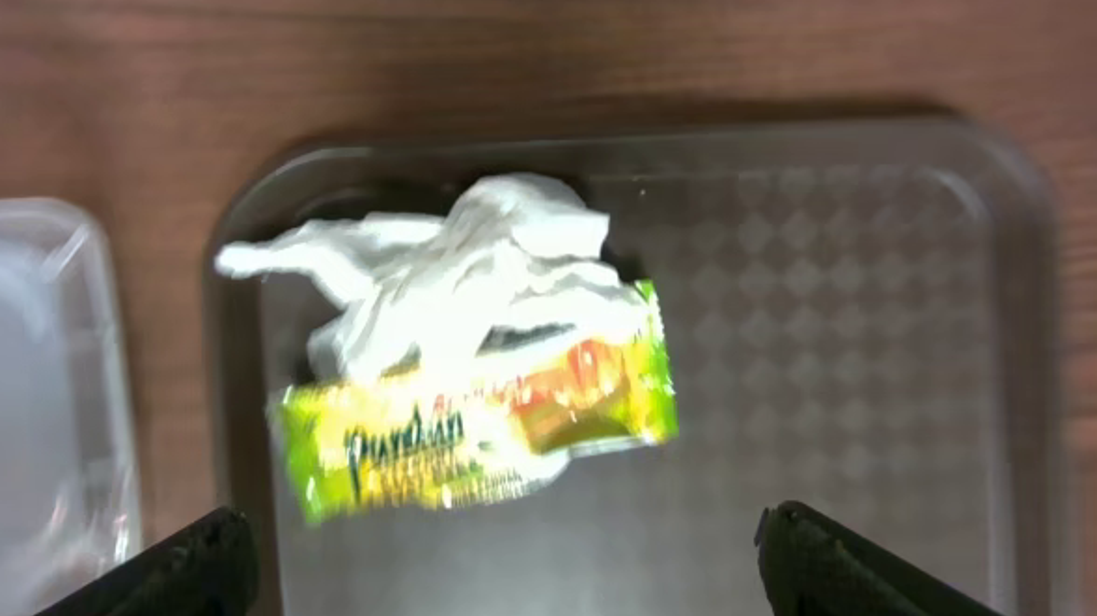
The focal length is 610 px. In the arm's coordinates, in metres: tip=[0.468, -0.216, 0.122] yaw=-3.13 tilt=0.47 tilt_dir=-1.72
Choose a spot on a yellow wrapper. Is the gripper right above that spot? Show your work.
Yellow wrapper: pixel (418, 439)
Going straight down, the gripper lands at: (475, 426)
Error right in the image ≈ -0.018 m
Error up in the image ≈ -0.004 m
Image right, in the arm's axes = (cos(yaw), sin(yaw)) = (cos(-3.13), sin(-3.13)) = (-1.000, -0.012)
Image up, in the arm's axes = (-sin(yaw), cos(yaw)) = (0.012, -1.000)
Move = error right · image right + error up · image up = -0.018 · (-1.000, -0.012) + (-0.004) · (0.012, -1.000) = (0.018, 0.004) m
New position = tip + move = (0.468, -0.216) + (0.018, 0.004) = (0.486, -0.212) m
Distance to move = √(0.018² + 0.004²) = 0.018 m
Lined up (within 0.02 m)? 0.018 < 0.02, so yes
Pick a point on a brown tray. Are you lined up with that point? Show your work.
Brown tray: pixel (838, 243)
Going straight down, the gripper lands at: (475, 426)
Error right in the image ≈ 0.131 m
Error up in the image ≈ 0.064 m
Image right, in the arm's axes = (cos(yaw), sin(yaw)) = (cos(-3.13), sin(-3.13)) = (-1.000, -0.012)
Image up, in the arm's axes = (-sin(yaw), cos(yaw)) = (0.012, -1.000)
Move = error right · image right + error up · image up = 0.131 · (-1.000, -0.012) + 0.064 · (0.012, -1.000) = (-0.130, -0.066) m
New position = tip + move = (0.468, -0.216) + (-0.130, -0.066) = (0.338, -0.282) m
Distance to move = √((-0.130)² + (-0.066)²) = 0.146 m
Lined up (within 0.02 m)? 0.146 ≥ 0.02, so no
